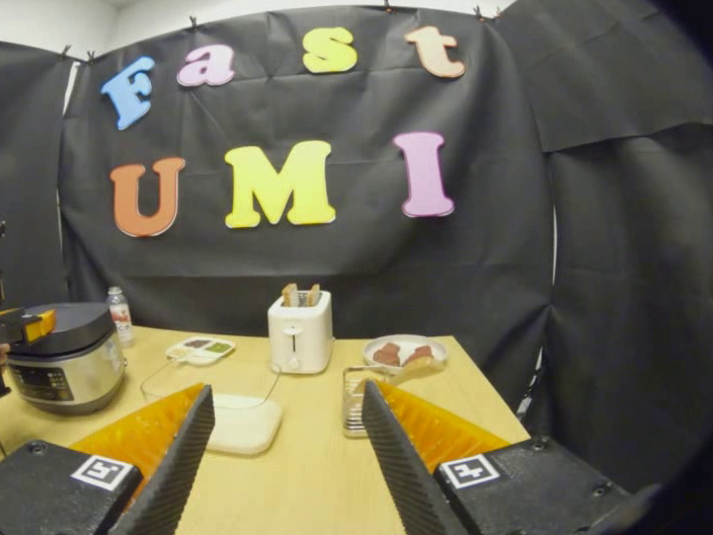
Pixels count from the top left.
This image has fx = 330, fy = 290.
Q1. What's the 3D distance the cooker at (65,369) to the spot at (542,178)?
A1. 1.359 m

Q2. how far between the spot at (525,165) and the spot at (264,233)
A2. 0.908 m

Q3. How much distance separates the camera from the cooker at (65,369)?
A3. 0.322 m

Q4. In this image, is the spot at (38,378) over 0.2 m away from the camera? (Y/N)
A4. Y

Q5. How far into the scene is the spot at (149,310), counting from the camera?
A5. 0.946 m

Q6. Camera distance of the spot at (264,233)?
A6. 0.963 m

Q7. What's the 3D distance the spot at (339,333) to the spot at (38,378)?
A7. 0.830 m

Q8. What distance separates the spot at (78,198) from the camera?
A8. 0.854 m

